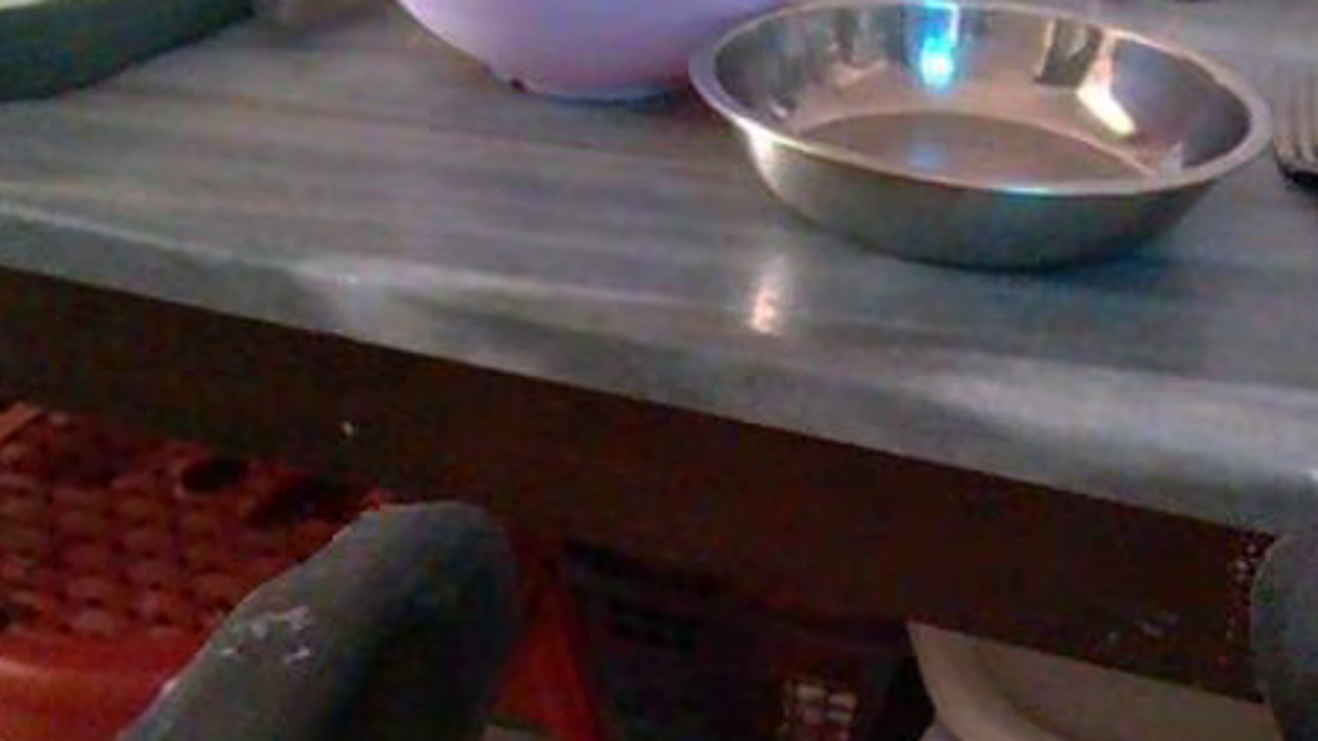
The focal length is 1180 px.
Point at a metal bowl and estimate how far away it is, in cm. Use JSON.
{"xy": [942, 130], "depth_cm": 32.6}
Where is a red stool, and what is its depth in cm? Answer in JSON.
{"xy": [75, 548], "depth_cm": 53.0}
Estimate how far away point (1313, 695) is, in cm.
8.9
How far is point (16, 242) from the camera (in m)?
0.279
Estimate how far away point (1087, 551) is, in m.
0.246
